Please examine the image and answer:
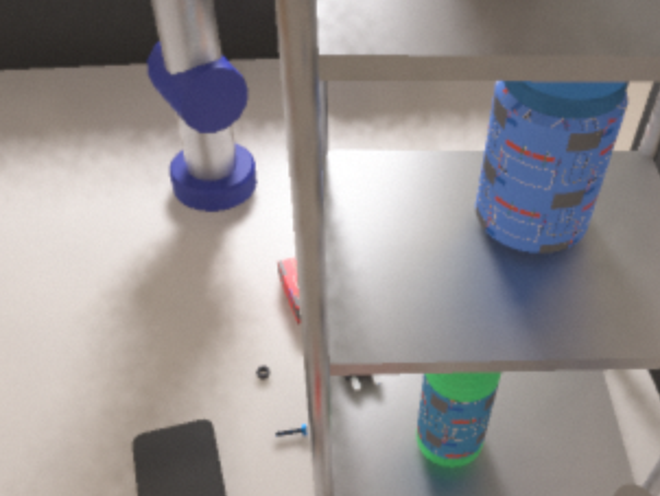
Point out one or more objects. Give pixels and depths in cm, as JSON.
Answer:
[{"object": "jar", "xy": [547, 160], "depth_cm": 50.5}]

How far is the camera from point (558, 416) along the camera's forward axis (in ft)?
2.410

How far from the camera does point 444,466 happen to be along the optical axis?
0.700 meters

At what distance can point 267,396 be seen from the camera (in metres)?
0.776

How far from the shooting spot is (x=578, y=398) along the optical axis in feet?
2.455

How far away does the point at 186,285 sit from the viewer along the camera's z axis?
0.886 m

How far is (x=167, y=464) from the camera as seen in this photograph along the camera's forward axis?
716mm

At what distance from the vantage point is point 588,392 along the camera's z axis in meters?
0.753
